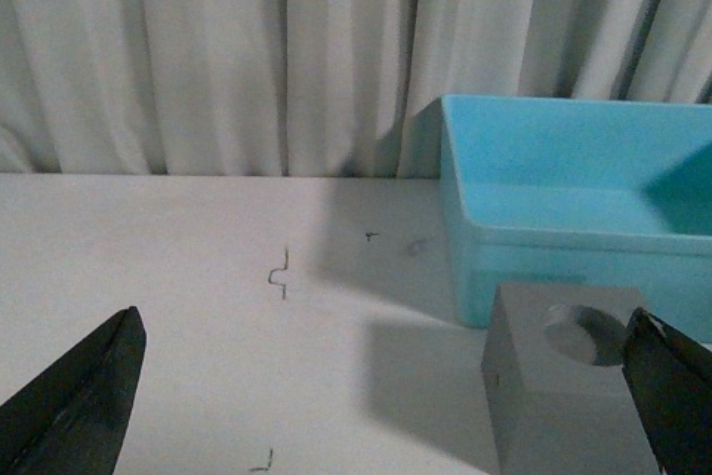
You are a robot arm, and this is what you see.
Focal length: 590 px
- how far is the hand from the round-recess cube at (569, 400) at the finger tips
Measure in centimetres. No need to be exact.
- roughly 26 cm
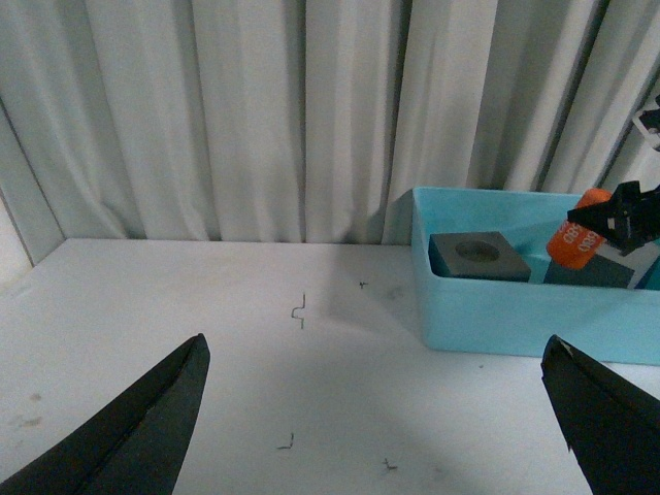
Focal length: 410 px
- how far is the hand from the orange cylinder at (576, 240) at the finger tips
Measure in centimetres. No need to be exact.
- roughly 44 cm
